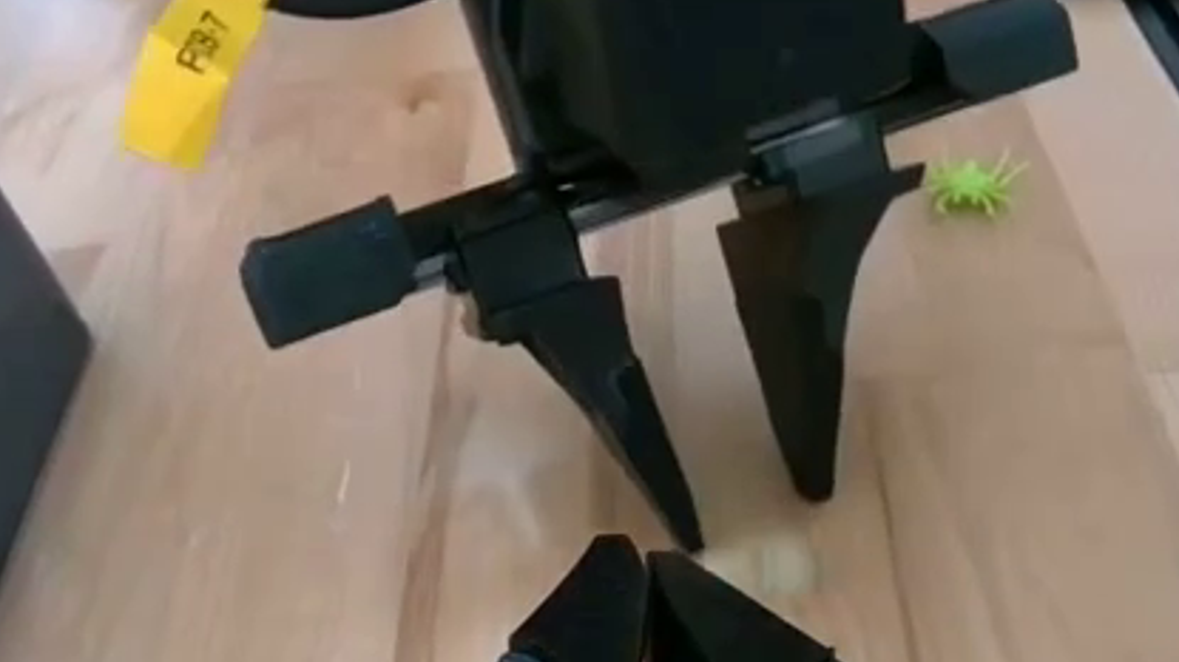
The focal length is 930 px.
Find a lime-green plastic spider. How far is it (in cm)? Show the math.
Position in the image: (967, 186)
Endpoints: (930, 192), (1009, 184)
Size in the image = sqrt((1009 - 930)^2 + (192 - 184)^2) = 79 px
True size: about 2.3 cm
Distance = focal length * true size / size in the image = 930 * 2.3 / 79 = 27.1 cm
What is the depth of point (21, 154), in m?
0.405
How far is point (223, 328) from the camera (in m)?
0.308
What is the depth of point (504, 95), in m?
0.189
